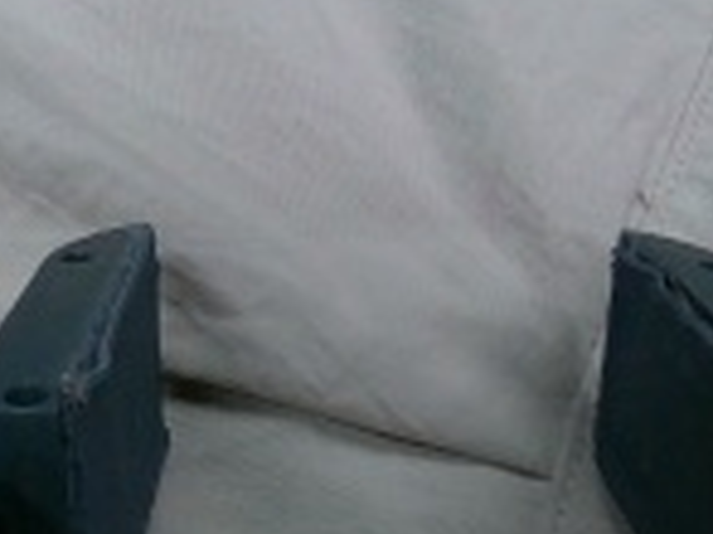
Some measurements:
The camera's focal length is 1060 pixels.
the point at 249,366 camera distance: 3.8 in
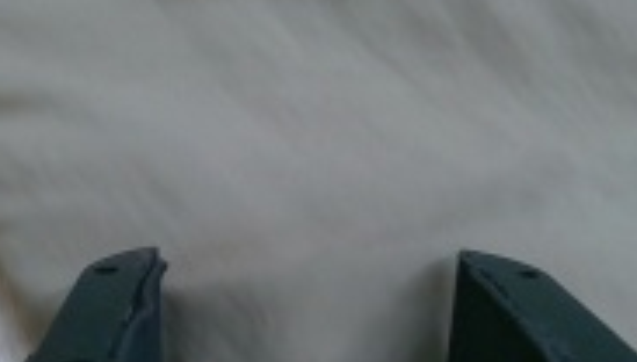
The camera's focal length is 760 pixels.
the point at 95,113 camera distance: 5.3 in
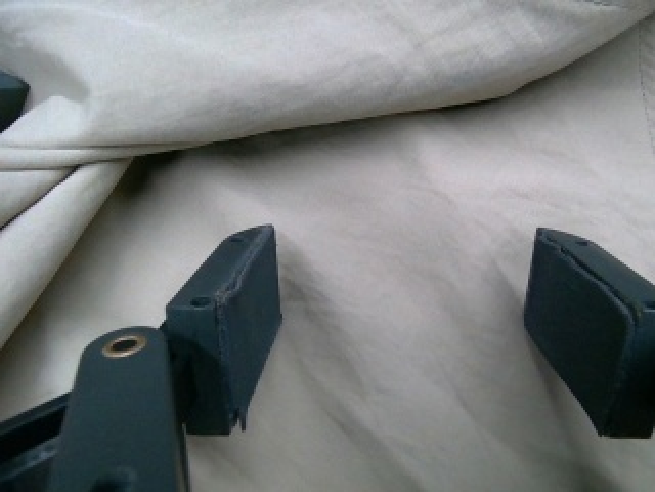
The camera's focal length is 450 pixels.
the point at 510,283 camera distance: 3.8 in
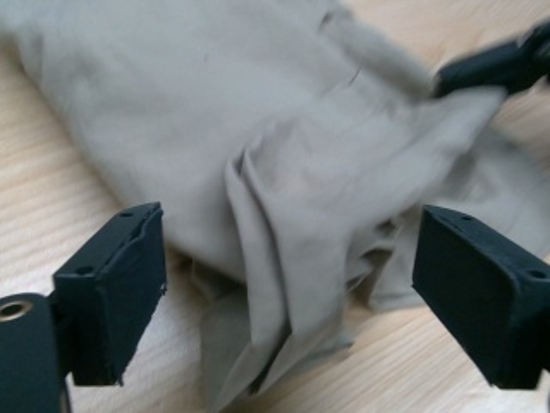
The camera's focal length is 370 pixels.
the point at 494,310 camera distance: 2.8 in
